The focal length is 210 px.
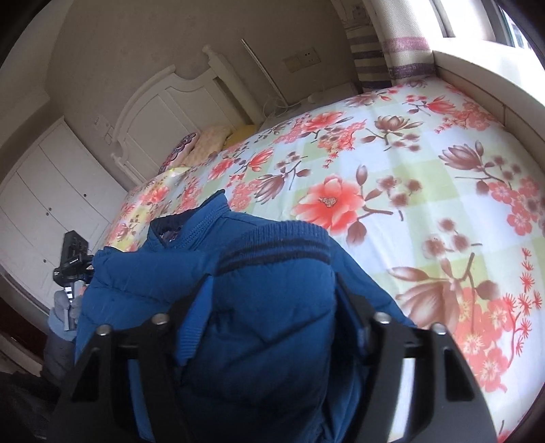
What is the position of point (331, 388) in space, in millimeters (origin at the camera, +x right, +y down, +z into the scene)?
(29, 82, 79)

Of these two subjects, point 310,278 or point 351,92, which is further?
point 351,92

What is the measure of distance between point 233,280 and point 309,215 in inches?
4.85

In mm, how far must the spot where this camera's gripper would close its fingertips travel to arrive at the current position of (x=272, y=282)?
28

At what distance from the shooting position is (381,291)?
11.4cm

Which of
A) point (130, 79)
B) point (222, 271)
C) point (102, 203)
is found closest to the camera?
point (222, 271)

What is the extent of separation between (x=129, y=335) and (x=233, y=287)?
60 mm

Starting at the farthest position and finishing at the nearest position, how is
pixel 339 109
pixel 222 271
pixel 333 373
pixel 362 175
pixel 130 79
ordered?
pixel 130 79 > pixel 339 109 > pixel 362 175 > pixel 222 271 > pixel 333 373

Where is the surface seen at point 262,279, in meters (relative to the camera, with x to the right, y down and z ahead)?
(-0.005, 0.028, 0.104)

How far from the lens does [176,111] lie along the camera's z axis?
46.91 inches

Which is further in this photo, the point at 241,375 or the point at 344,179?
the point at 344,179

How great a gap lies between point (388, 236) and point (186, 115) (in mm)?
1462

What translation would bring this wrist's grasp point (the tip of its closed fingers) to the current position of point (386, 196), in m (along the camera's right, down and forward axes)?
(0.103, -0.063, 0.043)

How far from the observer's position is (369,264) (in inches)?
5.68

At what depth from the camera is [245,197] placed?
0.985 feet

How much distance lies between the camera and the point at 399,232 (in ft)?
0.475

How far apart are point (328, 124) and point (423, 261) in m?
0.280

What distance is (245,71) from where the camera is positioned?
92.3 cm

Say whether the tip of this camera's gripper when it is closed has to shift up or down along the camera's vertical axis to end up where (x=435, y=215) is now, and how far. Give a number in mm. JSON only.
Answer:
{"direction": "up", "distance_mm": 44}

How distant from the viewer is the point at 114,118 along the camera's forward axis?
4.236 ft

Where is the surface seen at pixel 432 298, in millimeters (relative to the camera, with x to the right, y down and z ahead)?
(103, 47, 102)

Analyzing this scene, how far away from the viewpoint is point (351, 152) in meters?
0.239

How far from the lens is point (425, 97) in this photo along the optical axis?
23.2 cm

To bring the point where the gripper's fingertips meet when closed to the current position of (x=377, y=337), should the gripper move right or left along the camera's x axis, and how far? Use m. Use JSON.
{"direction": "right", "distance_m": 0.038}

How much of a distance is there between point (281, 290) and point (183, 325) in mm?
49

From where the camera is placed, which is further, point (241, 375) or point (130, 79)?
point (130, 79)

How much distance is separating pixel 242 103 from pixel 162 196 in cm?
79.1
